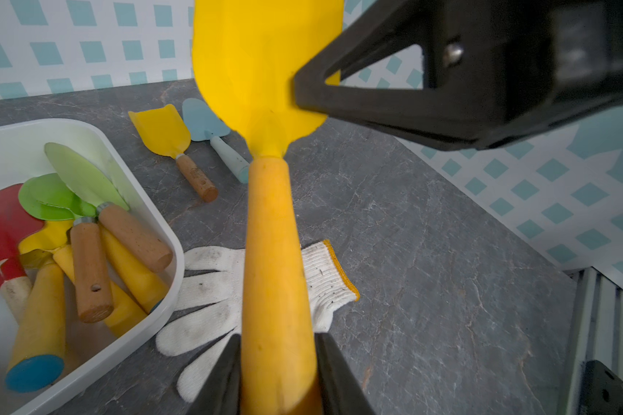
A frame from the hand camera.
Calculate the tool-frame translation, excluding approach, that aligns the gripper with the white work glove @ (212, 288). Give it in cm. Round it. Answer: 7 centimetres to the left, 9 centimetres down
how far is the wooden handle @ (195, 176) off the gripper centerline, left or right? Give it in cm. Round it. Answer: 10 centimetres to the left
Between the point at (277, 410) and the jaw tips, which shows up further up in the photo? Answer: the jaw tips
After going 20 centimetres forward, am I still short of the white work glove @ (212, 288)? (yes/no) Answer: no
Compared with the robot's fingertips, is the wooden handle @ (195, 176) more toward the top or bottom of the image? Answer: top
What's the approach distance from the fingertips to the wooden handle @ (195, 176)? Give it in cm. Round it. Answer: 23 centimetres
